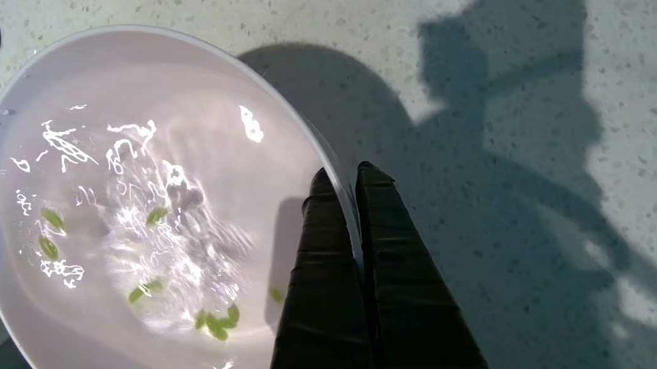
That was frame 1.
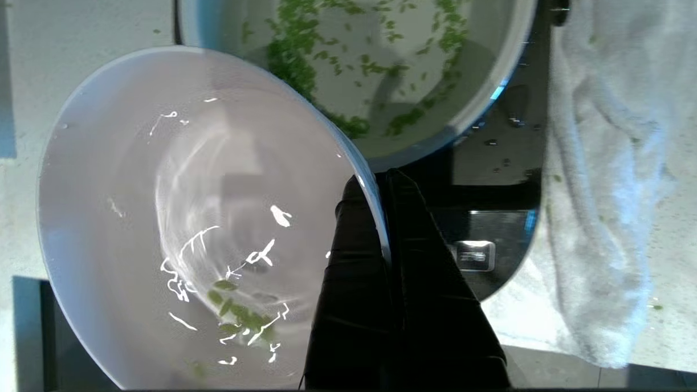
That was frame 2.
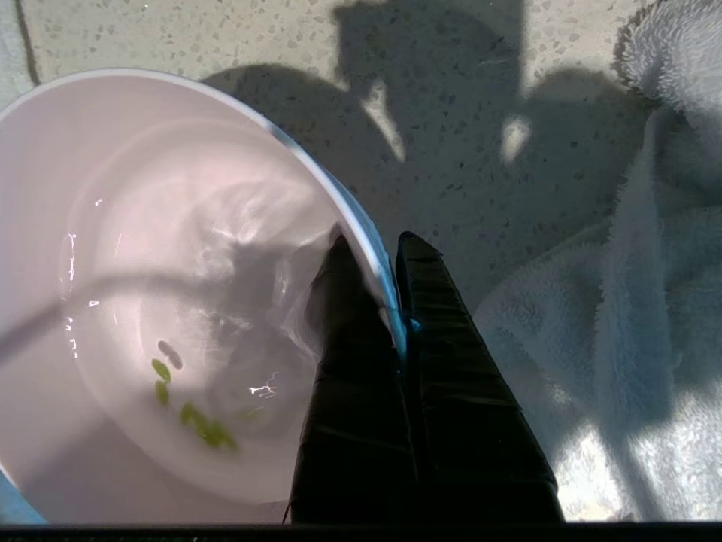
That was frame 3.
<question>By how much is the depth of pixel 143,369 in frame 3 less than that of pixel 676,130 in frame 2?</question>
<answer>17.8 cm</answer>
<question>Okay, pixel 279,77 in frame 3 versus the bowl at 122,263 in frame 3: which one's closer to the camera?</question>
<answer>the bowl at 122,263 in frame 3</answer>
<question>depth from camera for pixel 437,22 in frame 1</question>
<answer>roughly 15.7 cm</answer>
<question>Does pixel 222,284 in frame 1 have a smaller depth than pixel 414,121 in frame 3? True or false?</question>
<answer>true</answer>
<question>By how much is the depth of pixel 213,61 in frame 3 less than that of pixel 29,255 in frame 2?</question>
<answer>34.9 cm</answer>
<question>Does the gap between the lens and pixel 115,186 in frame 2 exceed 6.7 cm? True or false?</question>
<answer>true</answer>
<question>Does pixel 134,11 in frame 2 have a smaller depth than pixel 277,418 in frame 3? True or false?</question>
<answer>false</answer>
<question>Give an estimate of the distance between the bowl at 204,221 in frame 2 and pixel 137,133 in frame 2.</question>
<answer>roughly 4.5 cm</answer>
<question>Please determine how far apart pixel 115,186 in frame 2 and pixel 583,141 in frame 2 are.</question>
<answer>roughly 36.9 cm</answer>
